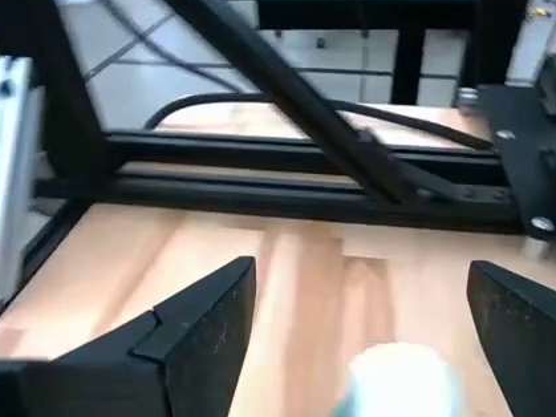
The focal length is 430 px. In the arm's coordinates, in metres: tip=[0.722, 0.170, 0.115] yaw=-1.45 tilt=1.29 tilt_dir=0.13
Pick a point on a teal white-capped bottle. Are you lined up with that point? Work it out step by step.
Teal white-capped bottle: pixel (401, 404)
Going straight down, the gripper lands: below the picture
Gap right in the picture ≈ 0.008 m
Gap up in the picture ≈ -0.023 m (measured parallel to the ground, though from here the point appears above the landing spot)
Picture right, in the arm's axes = (cos(yaw), sin(yaw)) = (cos(-1.45), sin(-1.45)) = (0.121, -0.993)
Picture up, in the arm's axes = (-sin(yaw), cos(yaw)) = (0.993, 0.121)
Move = gap right × picture right + gap up × picture up = 0.008 × (0.121, -0.993) + (-0.023) × (0.993, 0.121) = (-0.022, -0.011) m
Target = tip + move = (0.722, 0.170) + (-0.022, -0.011) = (0.700, 0.159) m
Length of the move = √((-0.022)² + (-0.011)²) = 0.025 m
Lined up (within 0.02 m)? 0.025 ≥ 0.02, so no
